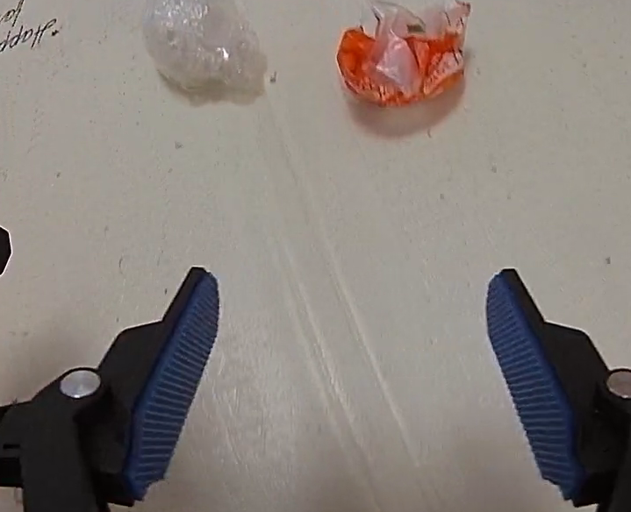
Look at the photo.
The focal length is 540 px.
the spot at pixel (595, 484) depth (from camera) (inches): 2.7
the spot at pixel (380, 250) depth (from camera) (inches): 12.2
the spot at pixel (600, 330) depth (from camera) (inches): 10.8
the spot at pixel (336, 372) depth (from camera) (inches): 11.3
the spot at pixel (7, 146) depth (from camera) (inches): 14.5
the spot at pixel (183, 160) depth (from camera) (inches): 13.6
